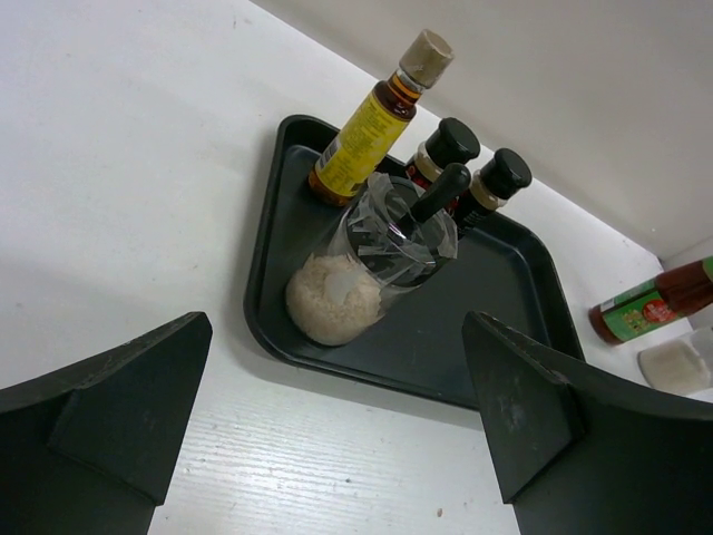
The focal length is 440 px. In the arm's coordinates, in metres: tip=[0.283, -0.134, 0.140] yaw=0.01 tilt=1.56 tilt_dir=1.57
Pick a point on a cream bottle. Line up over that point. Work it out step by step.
Cream bottle: at (362, 280)
Going straight down, the gripper lands at: (213, 429)
Gap right in the image ≈ 0.046 m
Gap up in the image ≈ 0.069 m
Image right, in the arm's axes = (cos(yaw), sin(yaw)) = (cos(0.01), sin(0.01)) = (1.000, 0.010)
Image up, in the arm's axes = (-sin(yaw), cos(yaw)) = (-0.010, 1.000)
Move = gap right · image right + gap up · image up = 0.046 · (1.000, 0.010) + 0.069 · (-0.010, 1.000) = (0.045, 0.069) m
Target = tip + move = (0.283, -0.134) + (0.045, 0.069) = (0.328, -0.065) m
Length of the move = √(0.045² + 0.069²) = 0.082 m
Already lined up (within 0.02 m)? 0.082 ≥ 0.02, so no
